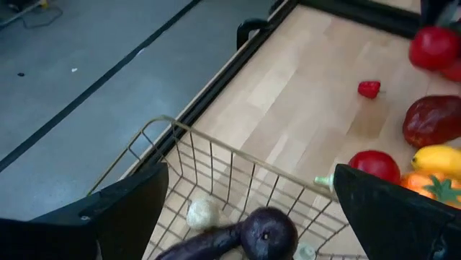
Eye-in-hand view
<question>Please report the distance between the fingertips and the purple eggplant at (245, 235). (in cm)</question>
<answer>Approx. 19.4 centimetres</answer>
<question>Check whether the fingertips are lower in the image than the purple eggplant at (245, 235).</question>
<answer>No</answer>
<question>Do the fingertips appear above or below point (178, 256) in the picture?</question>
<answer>Above</answer>
